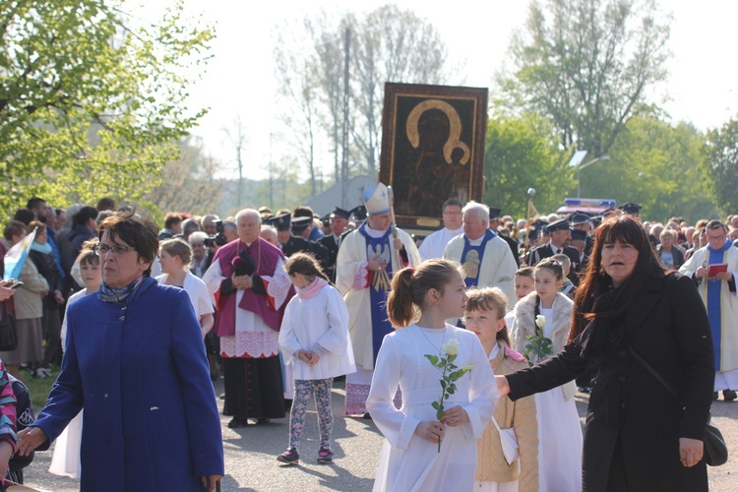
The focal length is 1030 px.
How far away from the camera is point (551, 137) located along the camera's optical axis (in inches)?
2078

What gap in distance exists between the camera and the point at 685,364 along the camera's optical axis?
4.44 m

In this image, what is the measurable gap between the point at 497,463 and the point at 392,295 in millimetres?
1359

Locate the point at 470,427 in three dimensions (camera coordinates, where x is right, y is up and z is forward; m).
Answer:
(0.49, -0.87, 4.94)

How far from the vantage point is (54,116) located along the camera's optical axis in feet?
57.5

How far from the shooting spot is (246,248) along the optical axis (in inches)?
414

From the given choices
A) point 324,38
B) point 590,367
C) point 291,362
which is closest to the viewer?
point 590,367

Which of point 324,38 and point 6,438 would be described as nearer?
point 6,438

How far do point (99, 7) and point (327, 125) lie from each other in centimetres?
3237

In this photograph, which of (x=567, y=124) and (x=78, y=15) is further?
(x=567, y=124)

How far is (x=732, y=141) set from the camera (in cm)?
5150

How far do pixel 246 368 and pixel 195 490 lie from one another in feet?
20.3

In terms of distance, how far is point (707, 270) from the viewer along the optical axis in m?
12.7

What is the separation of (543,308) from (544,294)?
0.40ft

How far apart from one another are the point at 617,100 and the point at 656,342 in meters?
49.0

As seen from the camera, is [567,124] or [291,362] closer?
[291,362]

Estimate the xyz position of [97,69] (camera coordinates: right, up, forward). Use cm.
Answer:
(-448, 292, 1705)

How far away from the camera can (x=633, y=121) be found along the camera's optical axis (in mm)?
58250

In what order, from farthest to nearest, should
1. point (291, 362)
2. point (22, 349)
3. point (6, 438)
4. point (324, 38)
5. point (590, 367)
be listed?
point (324, 38) > point (22, 349) > point (291, 362) > point (590, 367) > point (6, 438)

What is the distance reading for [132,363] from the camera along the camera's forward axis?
13.8ft

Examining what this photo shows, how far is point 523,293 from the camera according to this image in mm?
8914

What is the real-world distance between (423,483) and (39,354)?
891 centimetres

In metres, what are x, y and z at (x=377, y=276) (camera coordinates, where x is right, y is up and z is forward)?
(0.09, -0.33, 11.27)
